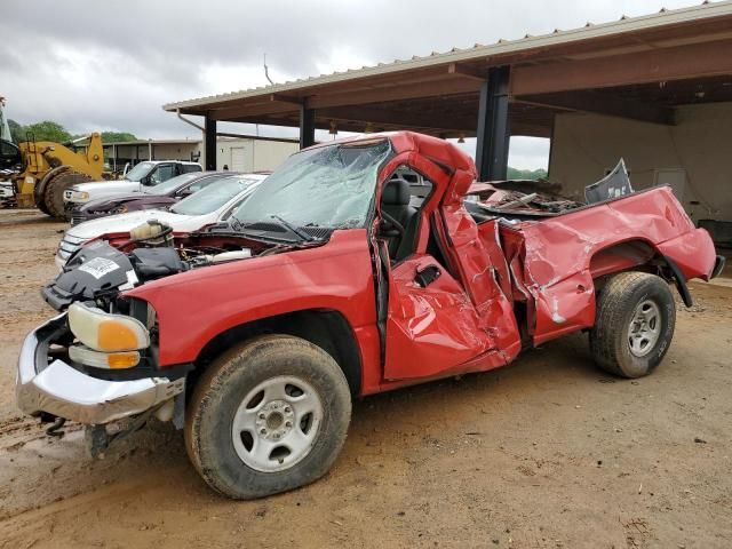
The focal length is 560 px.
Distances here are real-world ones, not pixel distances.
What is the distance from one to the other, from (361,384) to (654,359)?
9.61 feet

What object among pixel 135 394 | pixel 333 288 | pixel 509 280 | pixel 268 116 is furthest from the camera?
pixel 268 116

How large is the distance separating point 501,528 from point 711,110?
14.6 m

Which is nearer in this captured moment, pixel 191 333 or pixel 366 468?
pixel 191 333

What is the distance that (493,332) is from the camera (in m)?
3.86

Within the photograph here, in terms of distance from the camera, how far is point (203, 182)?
11.1m

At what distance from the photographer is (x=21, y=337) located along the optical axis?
5625 millimetres

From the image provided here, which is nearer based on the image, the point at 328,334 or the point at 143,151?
the point at 328,334

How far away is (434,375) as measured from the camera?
3420mm

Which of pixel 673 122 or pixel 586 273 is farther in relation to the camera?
pixel 673 122

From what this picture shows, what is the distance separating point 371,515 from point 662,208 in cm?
380

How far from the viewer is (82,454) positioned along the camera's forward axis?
3428 millimetres

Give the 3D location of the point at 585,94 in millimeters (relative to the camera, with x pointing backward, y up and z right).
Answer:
(-12391, 3983, 4843)

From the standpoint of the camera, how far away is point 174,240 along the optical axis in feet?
13.3

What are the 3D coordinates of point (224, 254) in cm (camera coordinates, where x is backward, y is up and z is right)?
(-316, 11, -80)

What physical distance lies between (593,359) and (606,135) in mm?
12637

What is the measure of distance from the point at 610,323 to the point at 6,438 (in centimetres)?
439

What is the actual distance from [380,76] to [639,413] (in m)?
8.71

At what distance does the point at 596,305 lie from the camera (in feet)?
15.0

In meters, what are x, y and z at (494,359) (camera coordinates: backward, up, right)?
(-3.82, -0.58, 0.88)

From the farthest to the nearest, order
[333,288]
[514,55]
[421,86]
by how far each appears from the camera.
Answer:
[421,86]
[514,55]
[333,288]

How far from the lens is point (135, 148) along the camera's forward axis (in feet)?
152

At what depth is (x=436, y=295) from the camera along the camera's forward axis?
3572 mm
